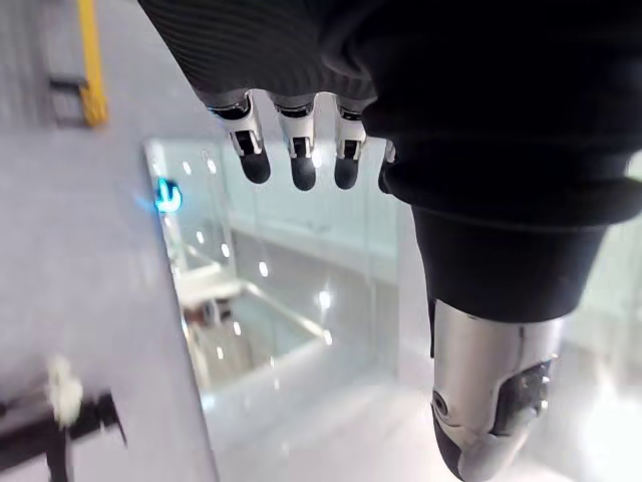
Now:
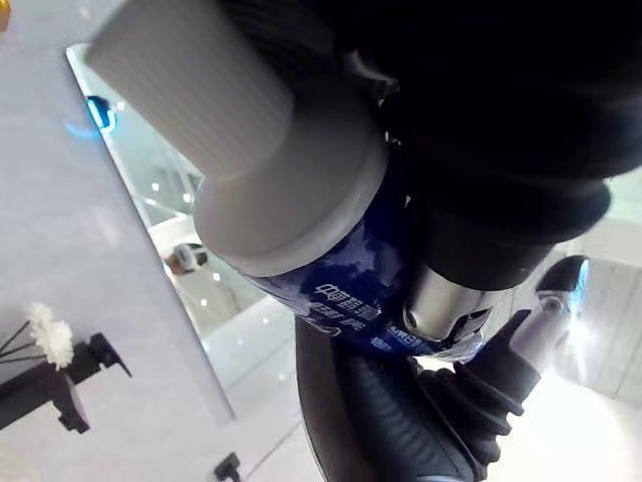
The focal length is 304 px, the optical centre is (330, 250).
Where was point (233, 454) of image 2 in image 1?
out of view
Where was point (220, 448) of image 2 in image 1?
out of view
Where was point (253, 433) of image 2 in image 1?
out of view
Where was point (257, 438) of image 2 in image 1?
out of view
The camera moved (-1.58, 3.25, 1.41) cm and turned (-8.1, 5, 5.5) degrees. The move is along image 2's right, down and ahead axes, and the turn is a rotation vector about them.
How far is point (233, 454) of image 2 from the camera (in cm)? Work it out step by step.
Match in image 1: out of view, so can't triangulate
Estimated depth ≈ 84.6 cm
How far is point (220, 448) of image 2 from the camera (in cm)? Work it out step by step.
Match in image 1: out of view, so can't triangulate
Estimated depth ≈ 80.3 cm
